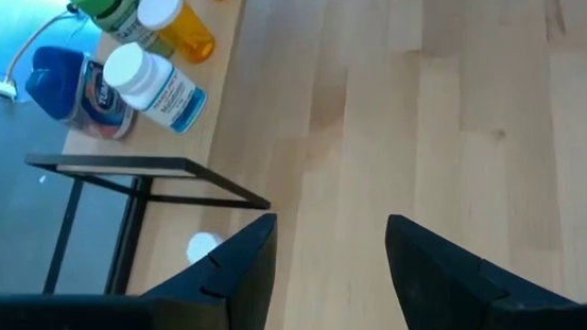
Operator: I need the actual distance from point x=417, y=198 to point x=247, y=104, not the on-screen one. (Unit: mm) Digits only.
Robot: 270
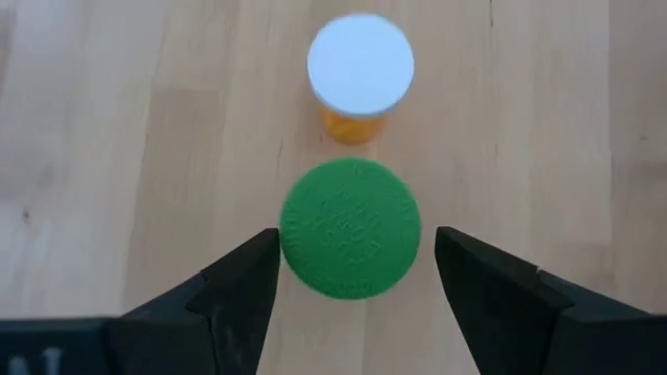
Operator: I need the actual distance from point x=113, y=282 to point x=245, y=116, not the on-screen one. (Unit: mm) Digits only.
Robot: 121
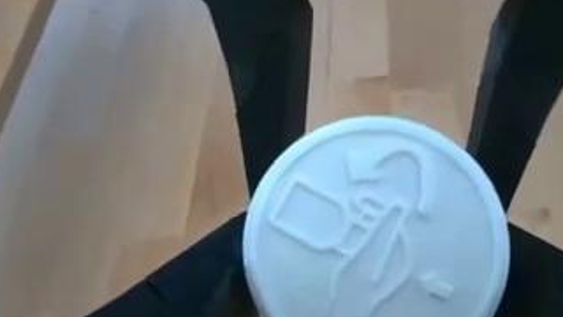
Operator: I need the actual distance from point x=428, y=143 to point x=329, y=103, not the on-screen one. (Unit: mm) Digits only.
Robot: 333
